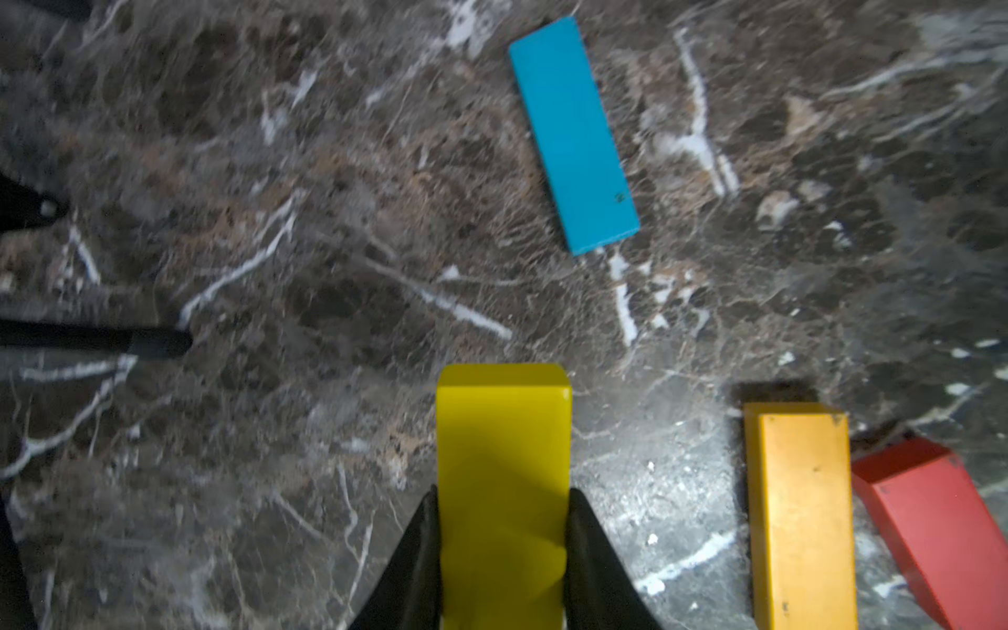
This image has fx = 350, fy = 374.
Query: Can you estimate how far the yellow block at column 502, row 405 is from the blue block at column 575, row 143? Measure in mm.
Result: 115 millimetres
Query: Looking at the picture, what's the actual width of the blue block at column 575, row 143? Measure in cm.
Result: 2.9 centimetres
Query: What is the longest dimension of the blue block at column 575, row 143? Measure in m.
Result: 0.090 metres
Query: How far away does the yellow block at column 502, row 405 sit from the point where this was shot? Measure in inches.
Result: 3.0 inches
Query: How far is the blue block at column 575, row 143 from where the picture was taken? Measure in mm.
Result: 148 millimetres
